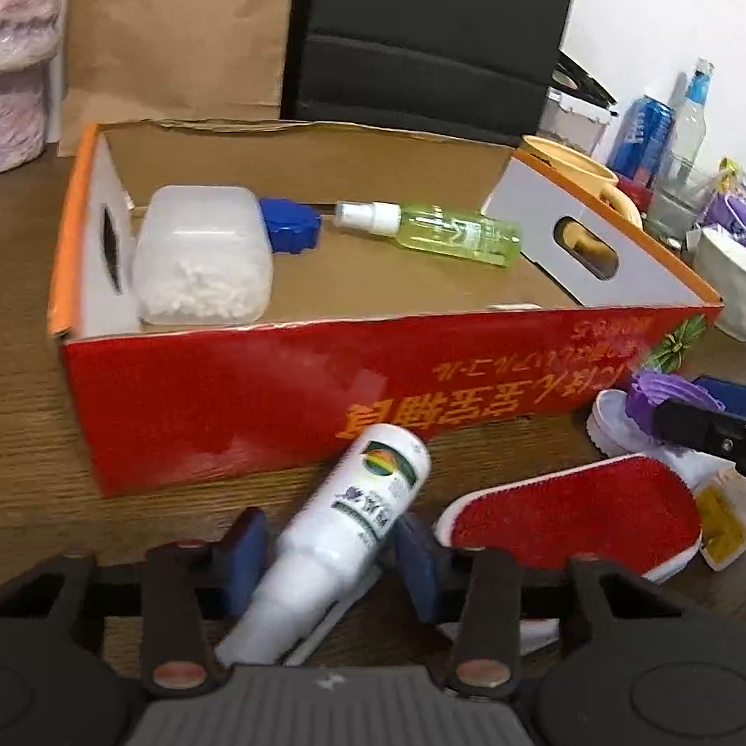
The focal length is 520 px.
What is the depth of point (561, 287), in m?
0.354
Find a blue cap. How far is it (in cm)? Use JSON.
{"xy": [291, 224], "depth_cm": 30.8}
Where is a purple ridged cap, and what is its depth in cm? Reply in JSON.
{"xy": [660, 394], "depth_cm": 20.6}
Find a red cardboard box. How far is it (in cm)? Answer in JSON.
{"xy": [267, 405], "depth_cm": 16.1}
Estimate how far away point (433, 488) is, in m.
0.198
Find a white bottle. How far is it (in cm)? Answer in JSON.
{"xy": [351, 530], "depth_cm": 14.2}
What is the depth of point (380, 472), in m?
0.163
